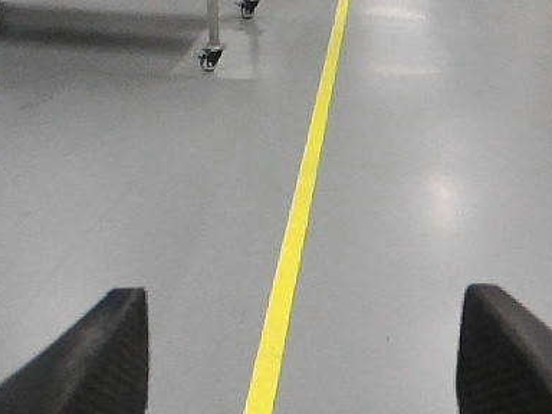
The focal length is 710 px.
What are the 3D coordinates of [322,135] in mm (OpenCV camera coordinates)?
(165, -252, 2491)

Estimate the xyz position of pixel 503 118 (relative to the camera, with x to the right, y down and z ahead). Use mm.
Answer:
(845, -328, 2591)

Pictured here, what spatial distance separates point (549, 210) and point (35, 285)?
142.3cm

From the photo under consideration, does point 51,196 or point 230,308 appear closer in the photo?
point 230,308

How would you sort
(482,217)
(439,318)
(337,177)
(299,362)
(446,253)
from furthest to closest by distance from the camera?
(337,177)
(482,217)
(446,253)
(439,318)
(299,362)

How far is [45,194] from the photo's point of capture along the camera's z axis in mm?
2169

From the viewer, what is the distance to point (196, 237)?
77.80 inches

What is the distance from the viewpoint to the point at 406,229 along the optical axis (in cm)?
199.6

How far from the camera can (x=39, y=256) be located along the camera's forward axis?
1.652 m

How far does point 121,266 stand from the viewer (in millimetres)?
1622

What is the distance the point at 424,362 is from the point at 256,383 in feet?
1.206

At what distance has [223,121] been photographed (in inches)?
102.24

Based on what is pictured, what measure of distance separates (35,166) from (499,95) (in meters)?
1.756

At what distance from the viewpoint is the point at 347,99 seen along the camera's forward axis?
2746 mm

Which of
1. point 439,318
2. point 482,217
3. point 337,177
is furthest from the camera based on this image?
point 337,177

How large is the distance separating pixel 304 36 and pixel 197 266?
1820mm

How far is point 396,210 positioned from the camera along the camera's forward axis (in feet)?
6.829

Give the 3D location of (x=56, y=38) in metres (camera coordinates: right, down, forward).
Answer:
(-0.913, -0.708, 2.975)

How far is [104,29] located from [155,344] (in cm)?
225.4

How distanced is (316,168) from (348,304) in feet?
2.176

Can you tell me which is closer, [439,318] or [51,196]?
[439,318]

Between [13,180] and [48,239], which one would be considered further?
[13,180]

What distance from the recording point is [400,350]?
5.247 ft
